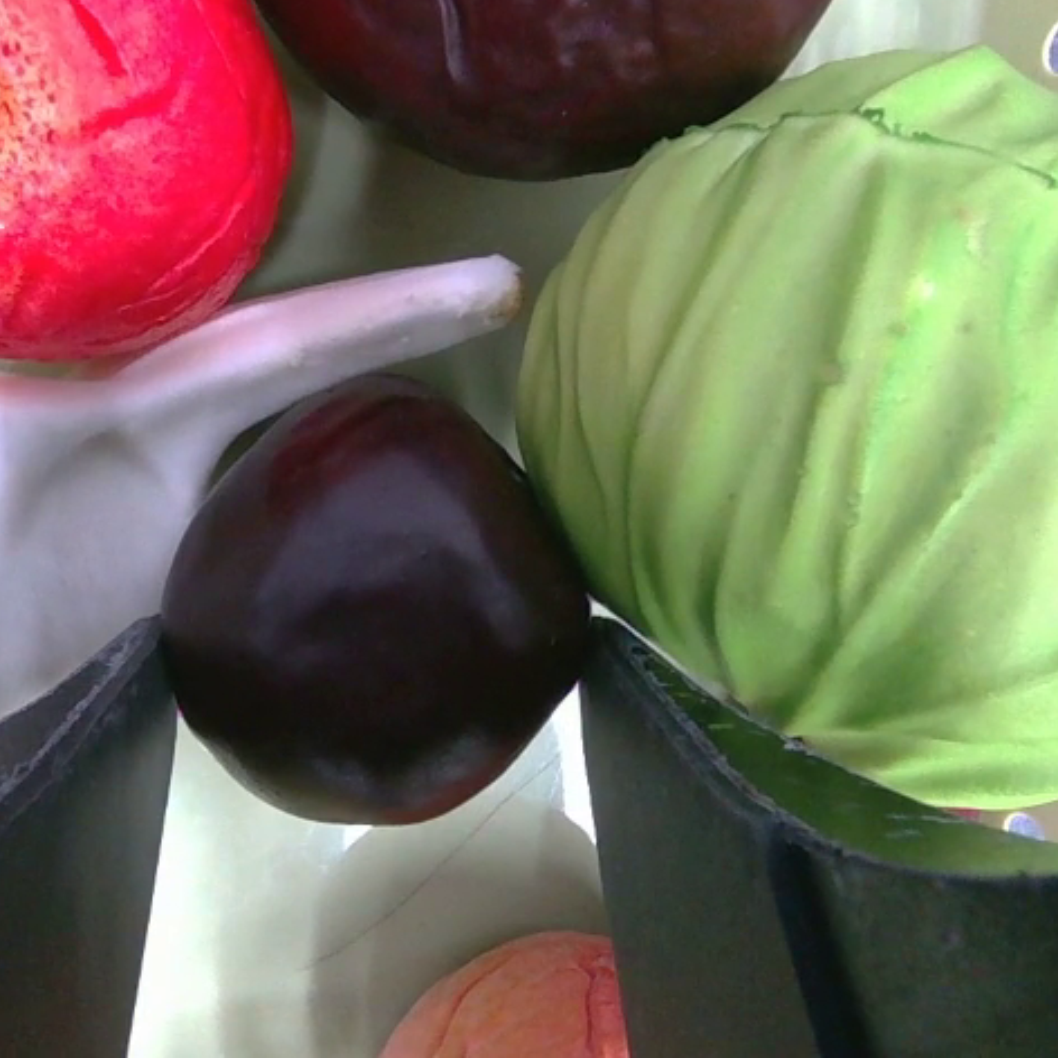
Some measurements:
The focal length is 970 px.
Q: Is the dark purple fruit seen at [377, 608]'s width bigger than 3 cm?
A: yes
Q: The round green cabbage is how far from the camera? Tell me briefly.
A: Around 8.7 cm.
